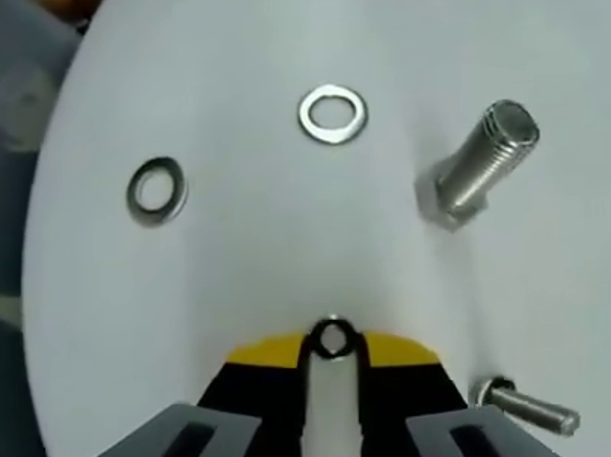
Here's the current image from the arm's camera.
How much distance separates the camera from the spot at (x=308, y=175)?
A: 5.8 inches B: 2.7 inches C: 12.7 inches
A: 5.8 inches
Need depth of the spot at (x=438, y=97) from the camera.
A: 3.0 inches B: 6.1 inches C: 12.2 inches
B: 6.1 inches
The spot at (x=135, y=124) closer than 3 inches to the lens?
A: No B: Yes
A: No
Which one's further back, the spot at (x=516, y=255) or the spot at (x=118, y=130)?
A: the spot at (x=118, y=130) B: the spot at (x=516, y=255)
A: the spot at (x=118, y=130)
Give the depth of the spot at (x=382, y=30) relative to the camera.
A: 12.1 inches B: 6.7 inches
B: 6.7 inches
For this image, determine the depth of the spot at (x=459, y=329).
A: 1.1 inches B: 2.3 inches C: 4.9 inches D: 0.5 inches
C: 4.9 inches
